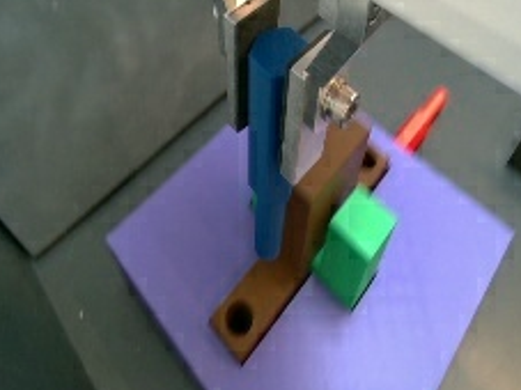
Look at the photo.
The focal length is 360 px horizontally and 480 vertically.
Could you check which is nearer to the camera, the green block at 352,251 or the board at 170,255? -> the green block
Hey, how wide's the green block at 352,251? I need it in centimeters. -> 3.3 centimeters
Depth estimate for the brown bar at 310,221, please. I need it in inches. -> 8.5 inches
